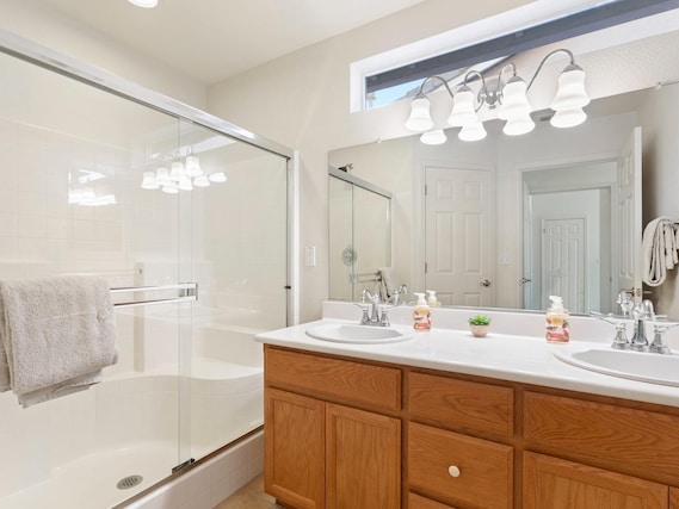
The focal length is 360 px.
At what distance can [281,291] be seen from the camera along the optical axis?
7.65 ft

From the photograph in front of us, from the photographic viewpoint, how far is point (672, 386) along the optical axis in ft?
3.12

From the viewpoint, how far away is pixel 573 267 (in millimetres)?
1579

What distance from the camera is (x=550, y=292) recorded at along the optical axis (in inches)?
63.4

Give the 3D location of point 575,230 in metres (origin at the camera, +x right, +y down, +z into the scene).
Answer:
(1.04, -0.10, 1.58)

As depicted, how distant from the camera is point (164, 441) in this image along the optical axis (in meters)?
1.87

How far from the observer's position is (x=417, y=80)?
207 centimetres

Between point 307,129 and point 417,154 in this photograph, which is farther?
point 307,129

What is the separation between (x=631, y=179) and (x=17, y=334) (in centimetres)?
227

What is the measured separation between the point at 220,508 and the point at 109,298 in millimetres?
1164

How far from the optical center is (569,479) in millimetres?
1031

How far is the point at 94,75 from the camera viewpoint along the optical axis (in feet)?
4.51

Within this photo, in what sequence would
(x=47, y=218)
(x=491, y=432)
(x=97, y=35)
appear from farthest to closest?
(x=97, y=35) → (x=47, y=218) → (x=491, y=432)

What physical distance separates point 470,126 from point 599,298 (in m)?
0.96

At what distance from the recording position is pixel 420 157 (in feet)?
6.32

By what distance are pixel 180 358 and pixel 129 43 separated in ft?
6.36

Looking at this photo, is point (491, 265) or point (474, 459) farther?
point (491, 265)

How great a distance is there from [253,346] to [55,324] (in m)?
1.17

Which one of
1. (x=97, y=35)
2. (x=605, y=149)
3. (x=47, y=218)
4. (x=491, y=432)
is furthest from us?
(x=97, y=35)

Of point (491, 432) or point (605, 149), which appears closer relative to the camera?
point (491, 432)

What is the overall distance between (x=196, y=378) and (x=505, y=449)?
155 centimetres

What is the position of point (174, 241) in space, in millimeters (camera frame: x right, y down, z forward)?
(-860, -68, 1904)

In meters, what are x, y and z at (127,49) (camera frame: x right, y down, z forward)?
(-1.32, -1.28, 2.27)
